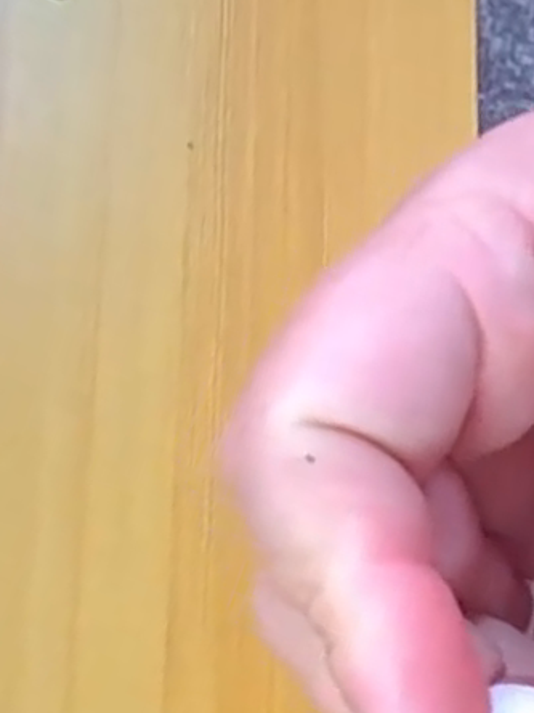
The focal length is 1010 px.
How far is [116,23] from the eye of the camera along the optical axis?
0.254m

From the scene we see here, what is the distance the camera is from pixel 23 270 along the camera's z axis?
0.236 meters

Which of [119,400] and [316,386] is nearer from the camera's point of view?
[316,386]

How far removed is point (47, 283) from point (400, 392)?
0.494 ft

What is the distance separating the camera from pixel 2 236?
0.780ft

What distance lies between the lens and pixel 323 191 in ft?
0.824

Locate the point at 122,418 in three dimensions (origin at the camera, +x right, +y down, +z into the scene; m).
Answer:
(-0.033, 0.014, 0.232)

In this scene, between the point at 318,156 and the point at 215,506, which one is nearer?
the point at 215,506

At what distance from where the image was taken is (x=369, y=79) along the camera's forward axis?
26.0 cm

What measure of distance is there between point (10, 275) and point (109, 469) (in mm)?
51

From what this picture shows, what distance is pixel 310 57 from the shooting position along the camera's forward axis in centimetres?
25.9

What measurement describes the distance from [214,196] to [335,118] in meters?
0.039

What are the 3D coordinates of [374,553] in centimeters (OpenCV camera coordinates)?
(1.0, 1.9, 9.7)

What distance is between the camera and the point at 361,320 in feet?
0.346

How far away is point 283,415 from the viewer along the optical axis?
0.332 ft

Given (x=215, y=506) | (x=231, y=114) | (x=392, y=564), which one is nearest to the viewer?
(x=392, y=564)

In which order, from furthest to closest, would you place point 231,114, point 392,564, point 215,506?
point 231,114 > point 215,506 > point 392,564

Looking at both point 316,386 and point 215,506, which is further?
point 215,506

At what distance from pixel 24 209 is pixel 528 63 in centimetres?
75.1

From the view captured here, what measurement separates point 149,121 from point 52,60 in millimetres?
29

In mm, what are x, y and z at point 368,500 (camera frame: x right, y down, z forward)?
(10, 14, 99)

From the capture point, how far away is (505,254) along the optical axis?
0.108 meters
